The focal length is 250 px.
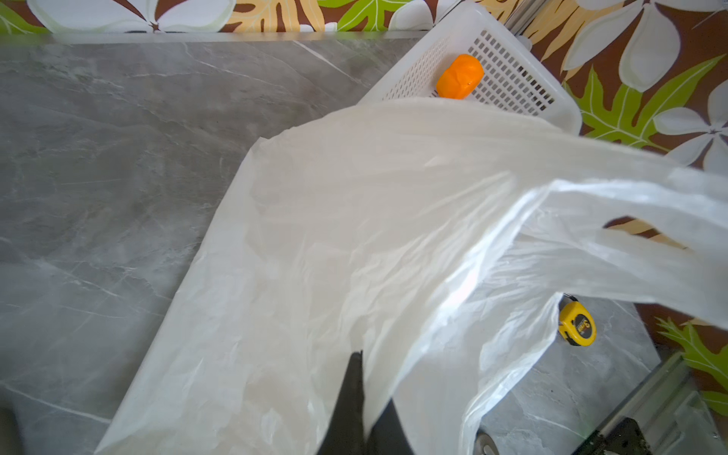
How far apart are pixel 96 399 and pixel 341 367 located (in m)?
0.256

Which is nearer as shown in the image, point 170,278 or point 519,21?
point 170,278

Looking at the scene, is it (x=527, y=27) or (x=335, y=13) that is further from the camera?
(x=527, y=27)

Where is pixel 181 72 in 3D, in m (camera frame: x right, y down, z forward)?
(-0.246, -0.195, 0.346)

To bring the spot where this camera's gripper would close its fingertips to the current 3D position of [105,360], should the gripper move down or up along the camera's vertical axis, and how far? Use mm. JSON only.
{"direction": "down", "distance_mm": 74}

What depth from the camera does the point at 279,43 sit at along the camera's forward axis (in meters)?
0.405

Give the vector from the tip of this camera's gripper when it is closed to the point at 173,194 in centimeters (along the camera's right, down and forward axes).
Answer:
(-22.6, -8.5, 21.0)

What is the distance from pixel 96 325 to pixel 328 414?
252 millimetres

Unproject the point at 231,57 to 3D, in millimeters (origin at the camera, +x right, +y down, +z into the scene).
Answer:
(-192, -230, 373)

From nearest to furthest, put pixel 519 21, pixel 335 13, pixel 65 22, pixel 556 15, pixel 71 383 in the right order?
pixel 71 383 → pixel 65 22 → pixel 335 13 → pixel 556 15 → pixel 519 21

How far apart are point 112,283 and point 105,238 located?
0.154ft

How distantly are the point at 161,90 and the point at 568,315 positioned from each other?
672 millimetres

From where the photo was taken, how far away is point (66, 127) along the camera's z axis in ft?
0.952

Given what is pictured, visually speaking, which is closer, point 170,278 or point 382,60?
point 170,278

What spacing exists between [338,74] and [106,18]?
312mm

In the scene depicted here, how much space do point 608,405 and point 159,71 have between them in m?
0.824

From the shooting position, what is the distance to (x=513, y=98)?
0.461 meters

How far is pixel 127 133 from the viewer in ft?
1.009

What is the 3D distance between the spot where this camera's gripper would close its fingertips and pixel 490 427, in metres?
0.372

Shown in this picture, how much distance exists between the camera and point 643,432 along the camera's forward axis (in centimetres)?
41.8

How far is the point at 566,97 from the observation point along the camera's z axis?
1.387 feet

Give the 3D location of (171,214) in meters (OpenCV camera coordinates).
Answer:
(-0.225, -0.012, 0.300)

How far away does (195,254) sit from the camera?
0.973 feet

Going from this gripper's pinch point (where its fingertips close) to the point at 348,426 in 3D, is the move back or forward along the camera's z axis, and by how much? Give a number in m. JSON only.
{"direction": "back", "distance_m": 0.033}

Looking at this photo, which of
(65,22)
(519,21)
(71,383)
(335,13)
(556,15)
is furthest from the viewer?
(519,21)

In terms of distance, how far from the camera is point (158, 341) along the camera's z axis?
0.812 feet

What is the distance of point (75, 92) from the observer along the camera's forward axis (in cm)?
30.2
